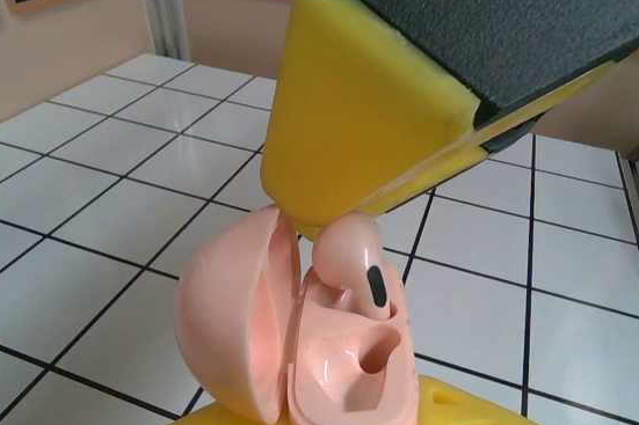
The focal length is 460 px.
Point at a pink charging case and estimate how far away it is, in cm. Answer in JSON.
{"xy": [262, 338], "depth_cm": 7.2}
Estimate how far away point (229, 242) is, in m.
0.073
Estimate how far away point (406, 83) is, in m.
0.064
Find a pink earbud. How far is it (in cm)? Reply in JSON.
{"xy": [347, 250], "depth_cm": 8.1}
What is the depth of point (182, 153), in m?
0.504
